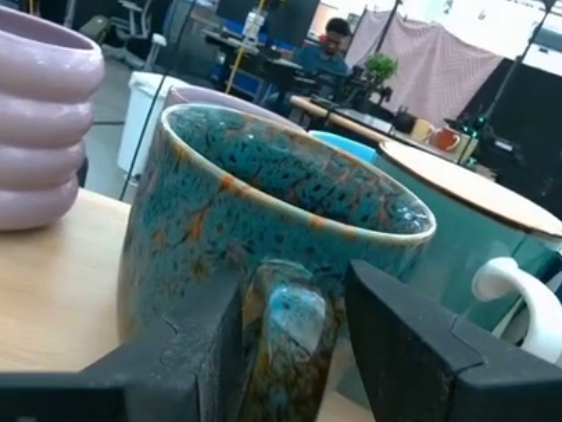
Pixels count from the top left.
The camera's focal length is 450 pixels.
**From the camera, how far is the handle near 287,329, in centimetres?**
8.0 cm

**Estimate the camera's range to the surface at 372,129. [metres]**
2.549 m

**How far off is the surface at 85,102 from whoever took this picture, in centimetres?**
24.1 cm

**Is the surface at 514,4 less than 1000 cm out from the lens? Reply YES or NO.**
YES

